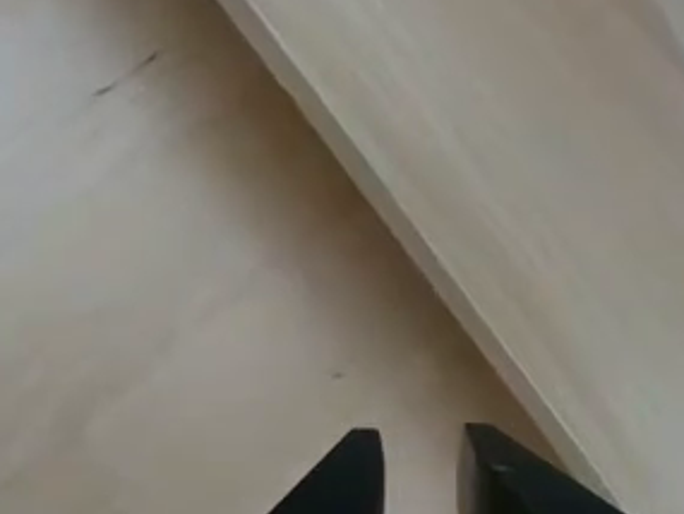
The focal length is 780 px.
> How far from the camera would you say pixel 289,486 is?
The depth is 21.4 centimeters.
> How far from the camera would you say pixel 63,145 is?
The depth is 20.1 centimeters.
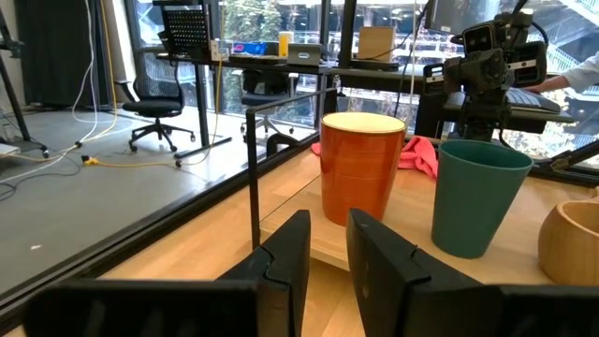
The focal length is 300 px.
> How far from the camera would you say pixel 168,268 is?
The depth is 34.3 centimeters.
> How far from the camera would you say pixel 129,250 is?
The depth is 35.6 centimeters.
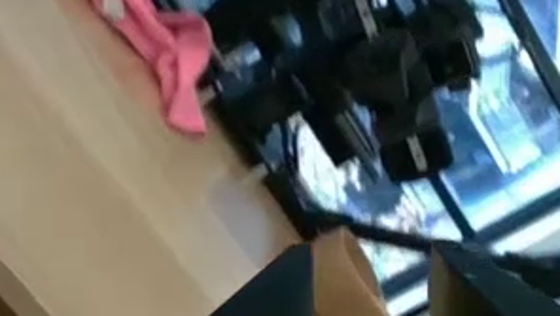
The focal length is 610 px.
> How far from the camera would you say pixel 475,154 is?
The depth is 361.0 centimeters.
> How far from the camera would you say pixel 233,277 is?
The depth is 41.8 centimeters.
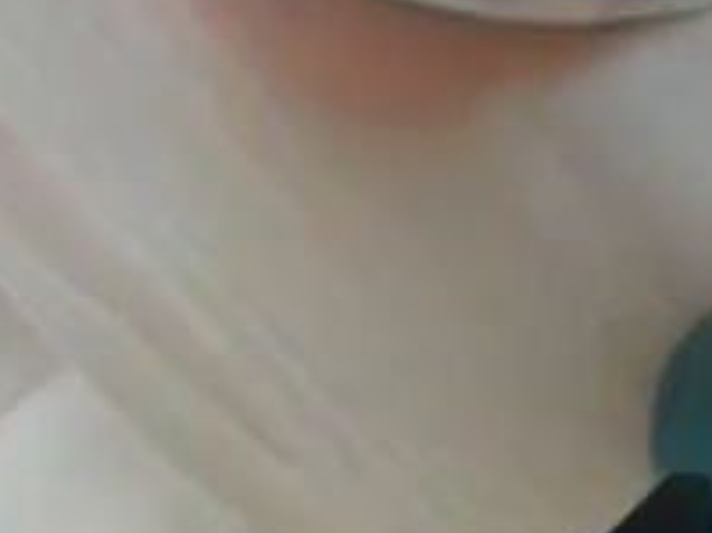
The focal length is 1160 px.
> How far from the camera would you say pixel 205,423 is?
The depth is 21.3 centimeters.
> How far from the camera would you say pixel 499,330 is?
The depth is 21.8 centimeters.
